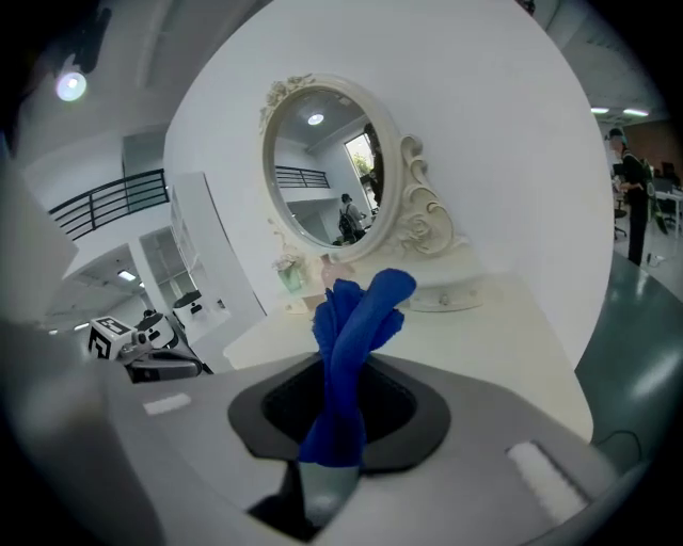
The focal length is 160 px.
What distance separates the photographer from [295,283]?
24.43 inches

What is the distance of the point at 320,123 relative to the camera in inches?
16.08

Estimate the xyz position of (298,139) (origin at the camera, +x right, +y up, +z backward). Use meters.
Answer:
(-0.148, 0.472, -0.465)

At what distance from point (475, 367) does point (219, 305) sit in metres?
1.989

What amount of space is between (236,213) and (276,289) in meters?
0.533

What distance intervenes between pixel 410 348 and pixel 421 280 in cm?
14.4

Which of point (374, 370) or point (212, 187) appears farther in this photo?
point (212, 187)

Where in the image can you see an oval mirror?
(326,182)

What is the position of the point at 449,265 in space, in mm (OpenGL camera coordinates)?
(258, 15, -334)

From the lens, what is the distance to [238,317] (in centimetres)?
103.9

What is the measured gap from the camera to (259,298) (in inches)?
45.41

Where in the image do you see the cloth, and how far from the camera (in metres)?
(354,332), 0.088 metres

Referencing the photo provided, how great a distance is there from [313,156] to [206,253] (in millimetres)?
980

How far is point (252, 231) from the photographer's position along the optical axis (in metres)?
0.823

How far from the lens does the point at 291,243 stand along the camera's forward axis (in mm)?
622

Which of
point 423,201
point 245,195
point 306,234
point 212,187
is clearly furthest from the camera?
point 212,187

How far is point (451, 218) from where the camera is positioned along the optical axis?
326 millimetres

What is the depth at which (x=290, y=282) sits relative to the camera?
615mm

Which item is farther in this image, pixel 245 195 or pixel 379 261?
pixel 245 195
